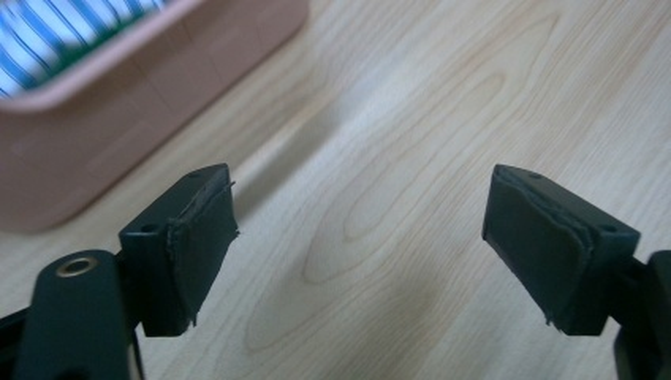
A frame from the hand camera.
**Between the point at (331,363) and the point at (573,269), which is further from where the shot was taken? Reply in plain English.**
It would be the point at (331,363).

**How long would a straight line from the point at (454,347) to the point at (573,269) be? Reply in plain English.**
I get 59 mm.

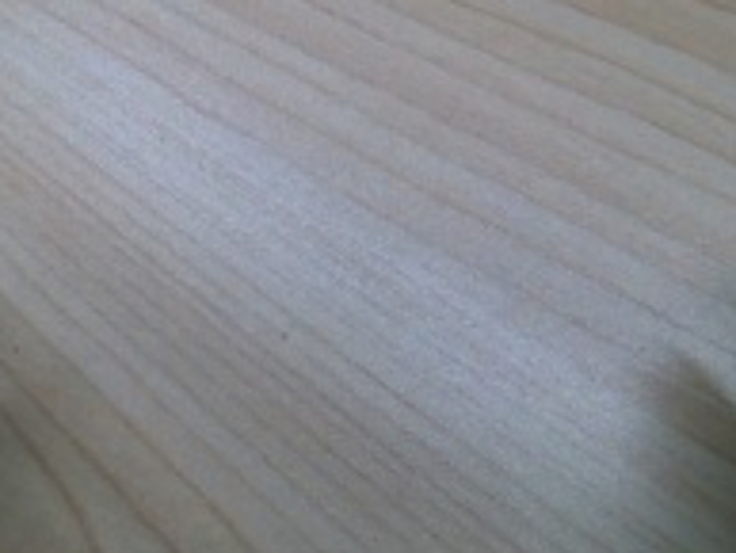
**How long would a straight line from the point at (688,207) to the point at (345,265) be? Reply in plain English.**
I get 45 mm.

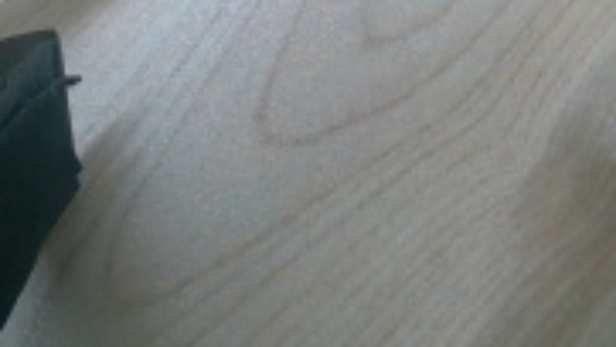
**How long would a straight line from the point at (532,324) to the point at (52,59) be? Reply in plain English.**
I get 68 mm.

